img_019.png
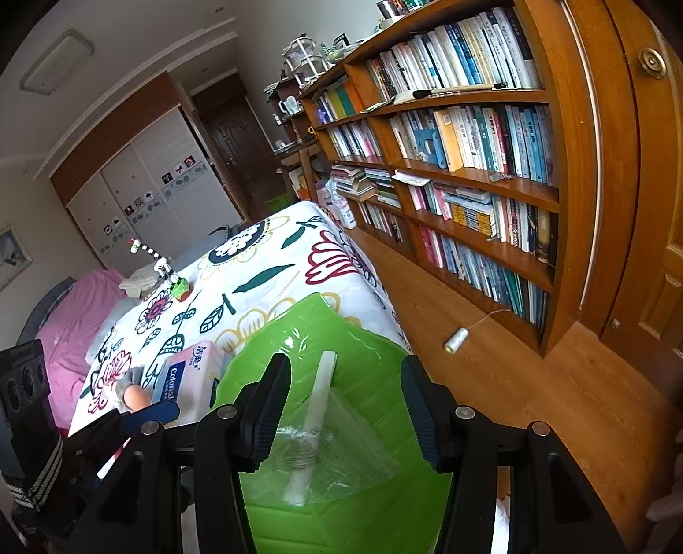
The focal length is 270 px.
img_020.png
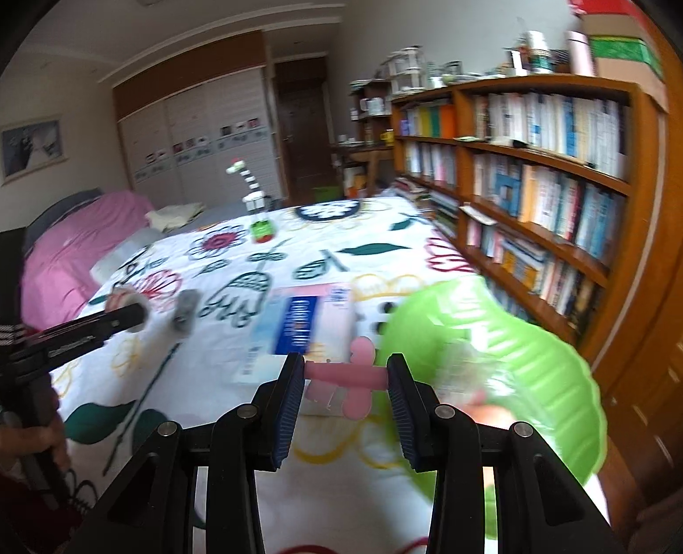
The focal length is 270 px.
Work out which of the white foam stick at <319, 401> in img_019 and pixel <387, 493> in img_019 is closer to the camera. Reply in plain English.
Should be pixel <387, 493> in img_019.

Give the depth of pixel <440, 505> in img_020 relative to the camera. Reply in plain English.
It's 41 millimetres away.

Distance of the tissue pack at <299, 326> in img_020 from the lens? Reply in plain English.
Its depth is about 222 millimetres.

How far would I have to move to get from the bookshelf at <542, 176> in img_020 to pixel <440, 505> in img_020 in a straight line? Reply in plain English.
The distance is about 979 millimetres.

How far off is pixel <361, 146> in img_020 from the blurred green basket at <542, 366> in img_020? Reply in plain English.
I'd say 2198 millimetres.

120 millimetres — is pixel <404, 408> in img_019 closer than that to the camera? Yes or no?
No.

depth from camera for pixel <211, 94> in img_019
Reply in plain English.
3702 millimetres from the camera.

